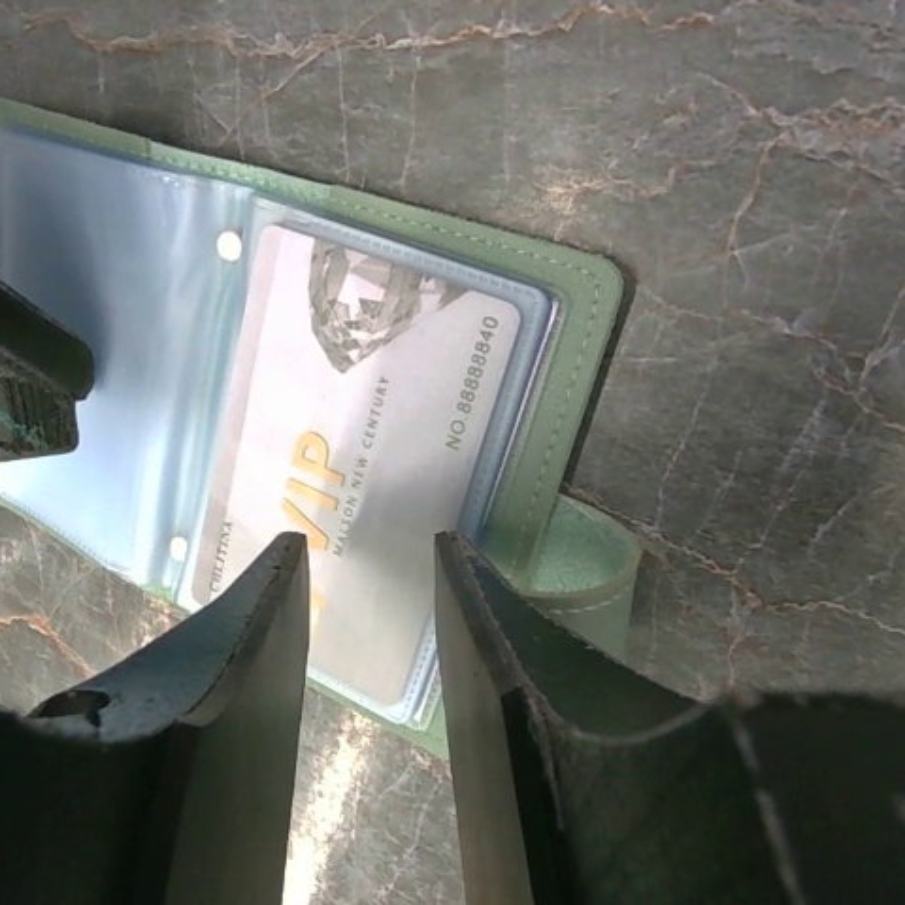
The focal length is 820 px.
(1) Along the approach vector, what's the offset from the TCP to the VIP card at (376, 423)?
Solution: 2.2 cm
